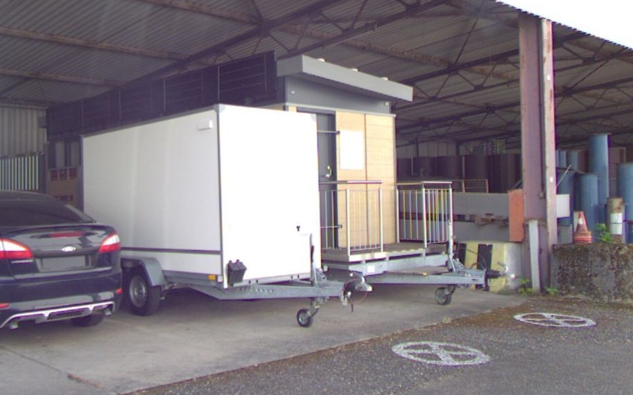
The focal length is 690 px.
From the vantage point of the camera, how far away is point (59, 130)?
46.5 feet

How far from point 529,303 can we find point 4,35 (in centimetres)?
1099

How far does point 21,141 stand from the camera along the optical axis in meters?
18.9

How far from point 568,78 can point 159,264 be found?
20.4 metres

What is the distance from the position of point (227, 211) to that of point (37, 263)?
218 cm

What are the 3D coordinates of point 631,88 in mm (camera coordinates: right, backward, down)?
(11632, -28571, -3997)

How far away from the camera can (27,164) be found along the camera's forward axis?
1610cm

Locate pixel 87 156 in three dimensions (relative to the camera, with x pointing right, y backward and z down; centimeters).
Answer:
(-324, -931, -55)

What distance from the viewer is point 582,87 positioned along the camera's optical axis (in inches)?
1014

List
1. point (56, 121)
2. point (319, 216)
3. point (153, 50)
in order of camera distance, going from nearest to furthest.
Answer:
1. point (319, 216)
2. point (56, 121)
3. point (153, 50)

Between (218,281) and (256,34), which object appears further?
(256,34)

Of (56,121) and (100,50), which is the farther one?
(100,50)

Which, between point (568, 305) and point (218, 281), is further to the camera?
point (568, 305)

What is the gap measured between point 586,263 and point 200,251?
5373 mm

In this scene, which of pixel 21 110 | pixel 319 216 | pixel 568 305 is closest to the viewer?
pixel 319 216

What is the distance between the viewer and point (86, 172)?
933cm

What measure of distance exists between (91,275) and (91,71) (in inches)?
461

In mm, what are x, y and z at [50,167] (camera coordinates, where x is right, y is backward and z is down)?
(-5716, -14058, -612)

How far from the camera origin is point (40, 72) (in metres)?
16.3

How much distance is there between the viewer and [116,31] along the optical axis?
46.5 ft

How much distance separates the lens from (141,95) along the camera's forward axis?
11.8 metres

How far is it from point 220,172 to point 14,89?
42.7ft

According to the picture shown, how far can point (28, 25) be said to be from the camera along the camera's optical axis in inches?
515
